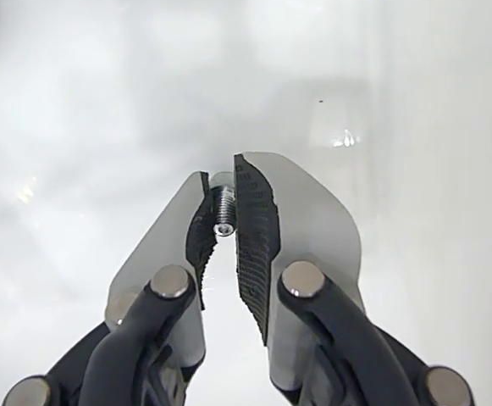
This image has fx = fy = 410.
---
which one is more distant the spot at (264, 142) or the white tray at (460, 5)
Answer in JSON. {"result": "spot at (264, 142)"}
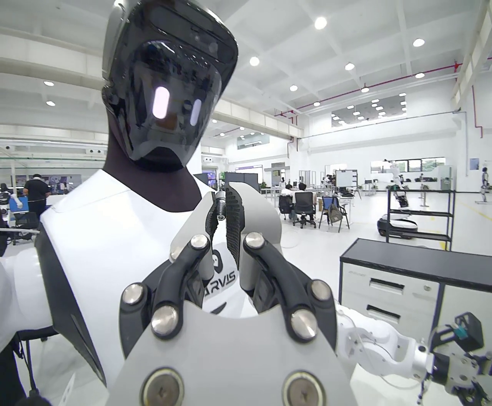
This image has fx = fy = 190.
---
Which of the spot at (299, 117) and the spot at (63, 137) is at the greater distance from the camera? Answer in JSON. {"result": "spot at (299, 117)"}
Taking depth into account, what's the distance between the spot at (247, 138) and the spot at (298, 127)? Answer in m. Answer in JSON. {"result_m": 2.266}
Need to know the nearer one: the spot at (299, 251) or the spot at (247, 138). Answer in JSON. {"result": "spot at (299, 251)"}
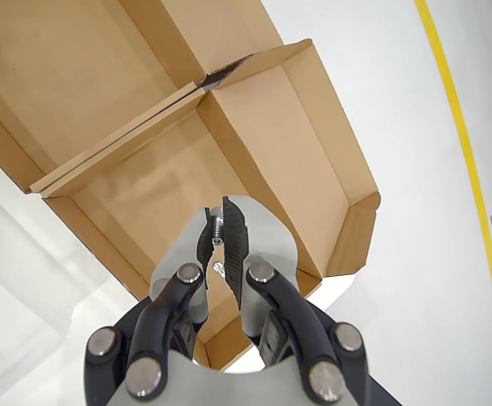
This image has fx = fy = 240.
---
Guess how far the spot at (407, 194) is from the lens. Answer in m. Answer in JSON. {"result_m": 1.472}
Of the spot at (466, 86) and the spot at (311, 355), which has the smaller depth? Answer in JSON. {"result": "spot at (311, 355)"}
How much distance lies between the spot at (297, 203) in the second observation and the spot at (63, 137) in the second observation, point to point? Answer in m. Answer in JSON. {"result_m": 6.638}
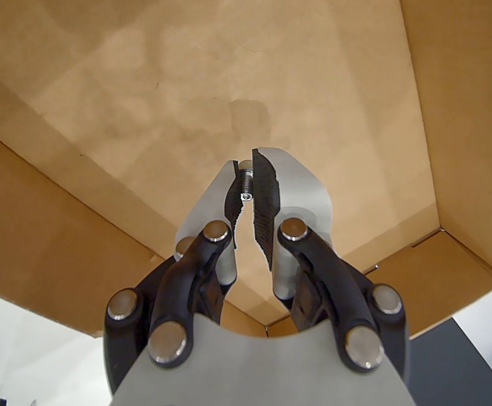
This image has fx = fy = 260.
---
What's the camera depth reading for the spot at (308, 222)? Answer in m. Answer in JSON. {"result_m": 0.096}
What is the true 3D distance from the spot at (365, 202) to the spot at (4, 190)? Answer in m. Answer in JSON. {"result_m": 0.210}
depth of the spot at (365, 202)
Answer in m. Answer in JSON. {"result_m": 0.196}
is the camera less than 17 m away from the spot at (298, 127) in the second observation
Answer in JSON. {"result": true}
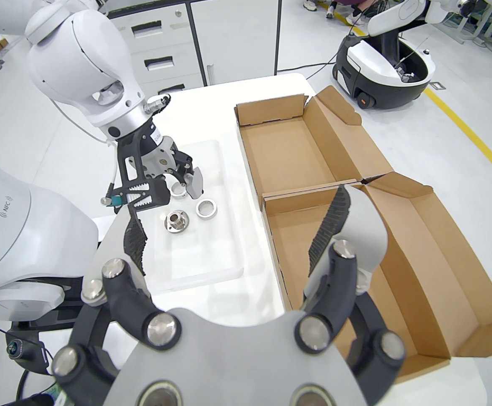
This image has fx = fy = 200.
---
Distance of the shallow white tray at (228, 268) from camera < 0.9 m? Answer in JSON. {"result": true}
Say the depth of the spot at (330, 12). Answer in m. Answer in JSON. {"result_m": 2.448}
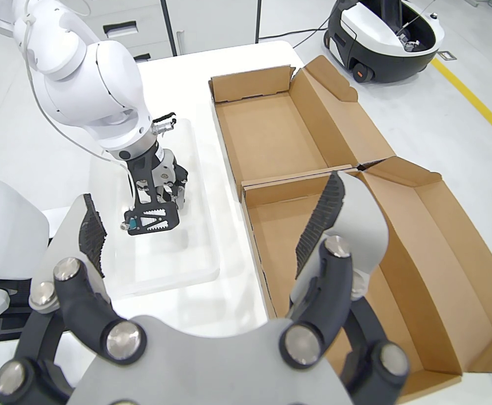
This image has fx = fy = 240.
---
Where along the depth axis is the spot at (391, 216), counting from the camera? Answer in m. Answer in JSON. {"result_m": 0.410}
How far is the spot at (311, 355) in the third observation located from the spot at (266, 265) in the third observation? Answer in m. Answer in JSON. {"result_m": 0.033}
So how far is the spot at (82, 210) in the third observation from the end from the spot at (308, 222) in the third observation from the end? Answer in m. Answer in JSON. {"result_m": 0.124}
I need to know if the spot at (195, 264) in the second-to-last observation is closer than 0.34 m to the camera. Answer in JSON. {"result": false}
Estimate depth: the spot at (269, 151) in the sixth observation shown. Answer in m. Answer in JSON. {"result_m": 0.532}
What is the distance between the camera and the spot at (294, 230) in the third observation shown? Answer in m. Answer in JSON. {"result_m": 0.345}
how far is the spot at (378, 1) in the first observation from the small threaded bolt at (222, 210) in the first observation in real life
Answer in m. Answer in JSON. {"result_m": 0.072}
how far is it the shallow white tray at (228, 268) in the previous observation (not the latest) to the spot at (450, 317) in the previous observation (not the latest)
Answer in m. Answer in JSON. {"result_m": 0.388}
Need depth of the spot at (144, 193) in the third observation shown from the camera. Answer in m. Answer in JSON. {"result_m": 0.329}
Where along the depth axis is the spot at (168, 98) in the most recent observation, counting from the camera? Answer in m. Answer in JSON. {"result_m": 0.605}
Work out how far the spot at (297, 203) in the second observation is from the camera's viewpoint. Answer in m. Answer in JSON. {"result_m": 4.640}
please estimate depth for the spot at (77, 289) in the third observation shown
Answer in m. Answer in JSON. {"result_m": 0.313}
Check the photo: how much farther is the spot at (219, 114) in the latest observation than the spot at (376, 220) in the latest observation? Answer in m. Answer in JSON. {"result_m": 0.494}
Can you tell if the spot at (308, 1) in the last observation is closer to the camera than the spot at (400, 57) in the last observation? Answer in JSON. {"result": false}
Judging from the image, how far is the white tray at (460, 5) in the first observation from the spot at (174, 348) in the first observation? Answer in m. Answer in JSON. {"result_m": 0.105}
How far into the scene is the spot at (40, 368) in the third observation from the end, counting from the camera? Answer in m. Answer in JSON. {"result_m": 0.269}
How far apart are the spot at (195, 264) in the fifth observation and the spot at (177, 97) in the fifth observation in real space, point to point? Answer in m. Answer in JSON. {"result_m": 0.605}
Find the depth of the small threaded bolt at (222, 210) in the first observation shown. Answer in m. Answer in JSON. {"result_m": 0.124}
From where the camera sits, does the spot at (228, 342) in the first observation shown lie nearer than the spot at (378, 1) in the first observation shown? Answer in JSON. {"result": false}
